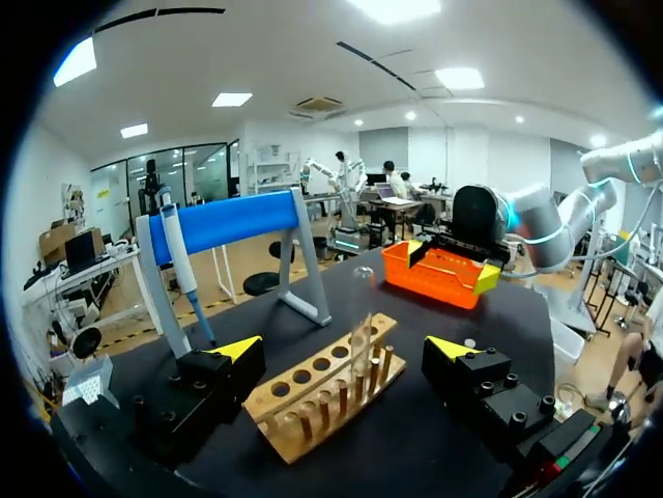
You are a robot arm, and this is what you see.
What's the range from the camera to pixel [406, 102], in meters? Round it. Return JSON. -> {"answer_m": 3.14}
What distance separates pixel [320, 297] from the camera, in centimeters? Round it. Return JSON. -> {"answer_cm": 43}
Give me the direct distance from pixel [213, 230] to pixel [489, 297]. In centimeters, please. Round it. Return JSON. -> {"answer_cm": 66}
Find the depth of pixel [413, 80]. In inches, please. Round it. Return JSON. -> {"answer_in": 91}
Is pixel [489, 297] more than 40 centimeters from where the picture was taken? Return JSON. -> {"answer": true}
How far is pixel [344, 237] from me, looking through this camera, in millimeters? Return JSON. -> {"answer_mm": 2907}
